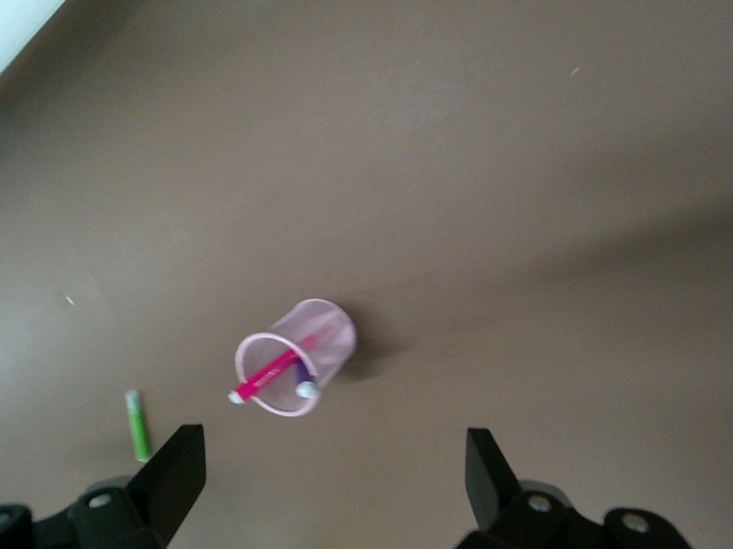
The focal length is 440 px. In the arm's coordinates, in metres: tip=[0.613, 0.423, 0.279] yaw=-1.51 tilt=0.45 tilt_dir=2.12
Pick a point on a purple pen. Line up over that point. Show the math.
Purple pen: at (306, 388)
Going straight down, the gripper lands at: (474, 250)
Gap right in the picture ~ -0.125 m
Gap up in the picture ~ -0.115 m
Picture right, in the arm's axes = (cos(yaw), sin(yaw)) = (cos(-1.51), sin(-1.51)) = (0.061, -0.998)
Picture up, in the arm's axes = (-sin(yaw), cos(yaw)) = (0.998, 0.061)
Move = gap right * picture right + gap up * picture up = -0.125 * (0.061, -0.998) + (-0.115) * (0.998, 0.061) = (-0.122, 0.118) m
Goal = tip + move = (0.613, 0.423) + (-0.122, 0.118) = (0.491, 0.541) m
Distance to move = sqrt((-0.122)**2 + 0.118**2) = 0.170 m
Lined up already (within 0.02 m)? 0.170 >= 0.02, so no
